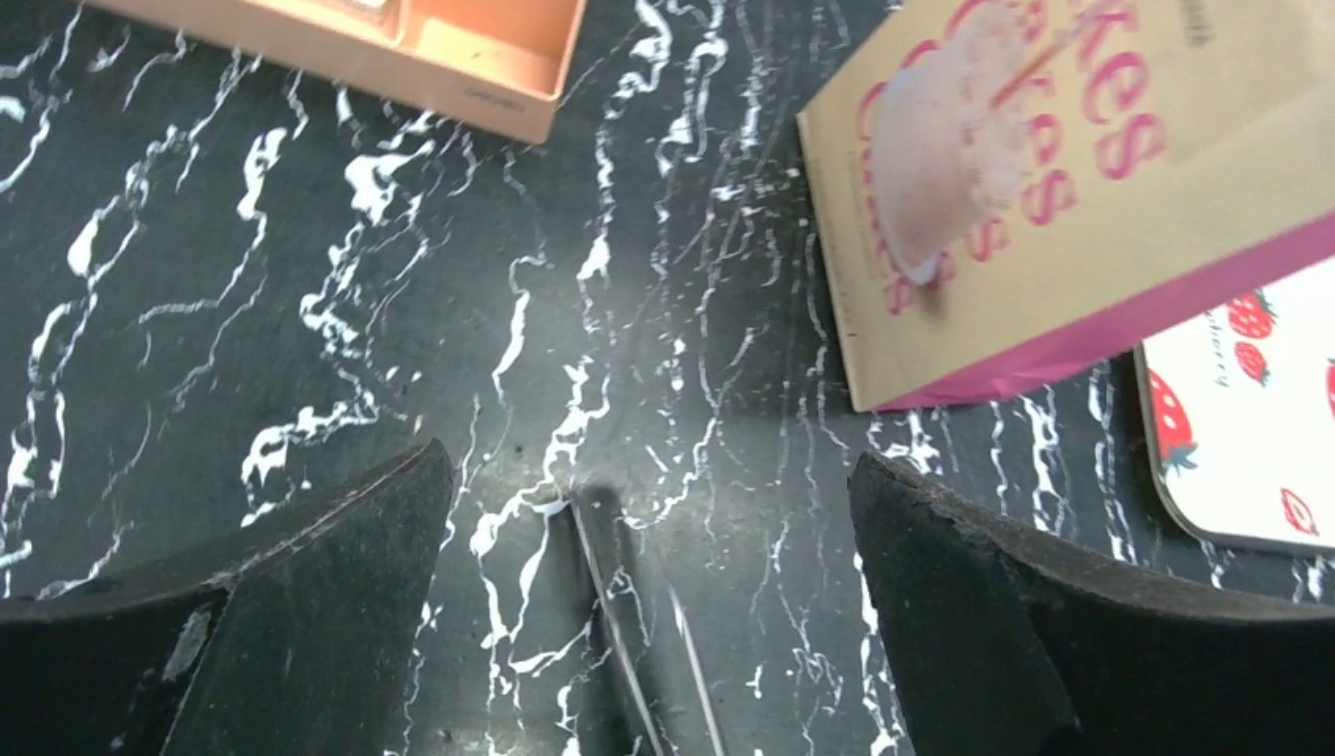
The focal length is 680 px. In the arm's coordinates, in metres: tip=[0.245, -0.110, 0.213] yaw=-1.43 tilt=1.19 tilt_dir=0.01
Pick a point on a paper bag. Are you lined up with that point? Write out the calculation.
Paper bag: pixel (1170, 205)
Spot straight below the gripper: (521, 538)
Offset right in the picture ≈ 0.175 m
Offset up in the picture ≈ 0.095 m
Picture right, in the arm's axes = (cos(yaw), sin(yaw)) = (cos(-1.43), sin(-1.43)) = (0.140, -0.990)
Picture up, in the arm's axes = (-sin(yaw), cos(yaw)) = (0.990, 0.140)
Move = offset right · picture right + offset up · picture up = 0.175 · (0.140, -0.990) + 0.095 · (0.990, 0.140) = (0.119, -0.160) m
Goal = tip + move = (0.245, -0.110) + (0.119, -0.160) = (0.364, -0.270) m
Distance to move = √(0.119² + (-0.160)²) = 0.199 m
Lined up (within 0.02 m)? 0.199 ≥ 0.02, so no
